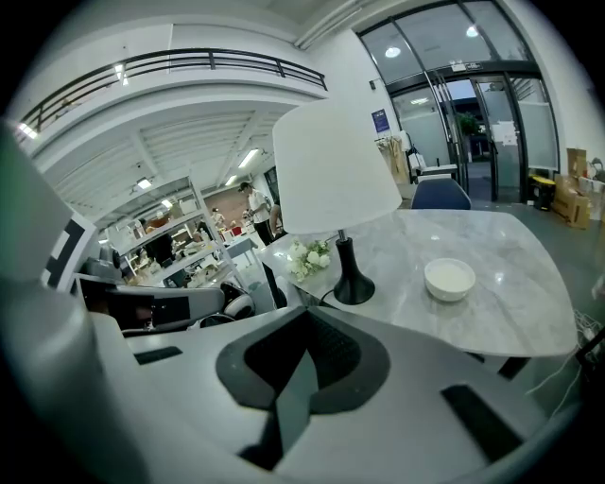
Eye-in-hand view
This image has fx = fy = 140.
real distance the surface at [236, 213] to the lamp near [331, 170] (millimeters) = 5445
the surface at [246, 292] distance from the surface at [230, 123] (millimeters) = 2919
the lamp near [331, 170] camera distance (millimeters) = 160
